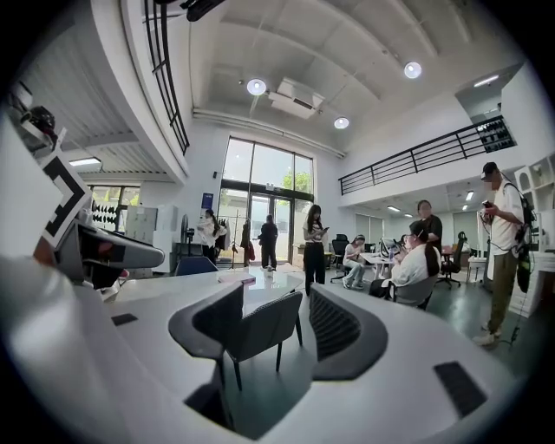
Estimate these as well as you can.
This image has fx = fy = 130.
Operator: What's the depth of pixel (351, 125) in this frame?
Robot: 4.442 meters, roughly.
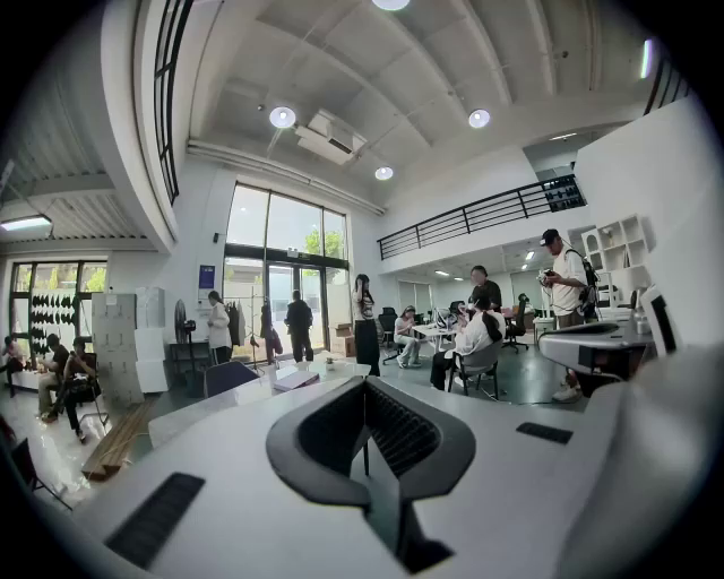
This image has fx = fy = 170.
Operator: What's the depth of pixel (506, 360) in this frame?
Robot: 2.375 meters, roughly.
